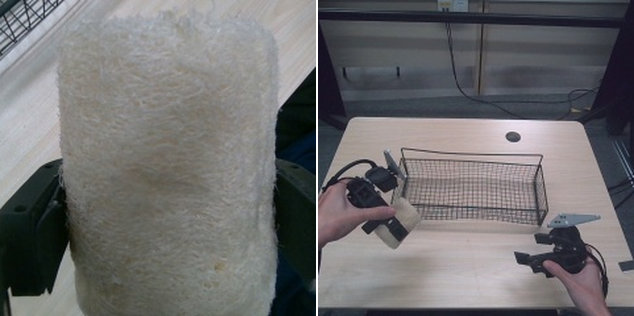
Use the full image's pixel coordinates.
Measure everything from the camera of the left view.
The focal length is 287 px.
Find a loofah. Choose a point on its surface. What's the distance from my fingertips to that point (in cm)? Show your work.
Where the fingertips would meet: pixel (165, 176), depth ≈ 11.4 cm
Loofah: pixel (167, 163), depth ≈ 6.6 cm
Forward = object depth − fingertip depth = 6.6 − 11.4 = -4.8 cm
Right of the fingertips ≈ -0.3 cm
Down from the fingertips ≈ -0.6 cm
Distance = √(forward² + right² + down²) = √((-4.8)² + (-0.3)² + (-0.6)²) = 4.8 cm
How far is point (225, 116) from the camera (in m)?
0.06
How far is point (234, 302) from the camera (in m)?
0.07
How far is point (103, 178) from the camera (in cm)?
7.0
